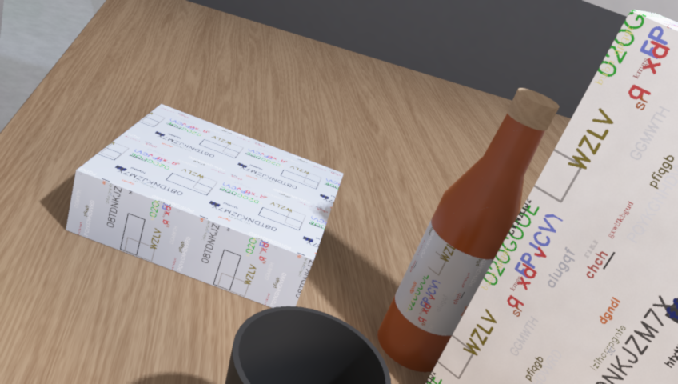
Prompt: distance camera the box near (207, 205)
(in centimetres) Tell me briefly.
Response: Roughly 51.4cm from the viewpoint.

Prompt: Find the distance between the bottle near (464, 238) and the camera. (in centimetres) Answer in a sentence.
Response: Its depth is about 46.2cm.

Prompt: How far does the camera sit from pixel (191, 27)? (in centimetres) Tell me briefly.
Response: Close to 106.8cm.

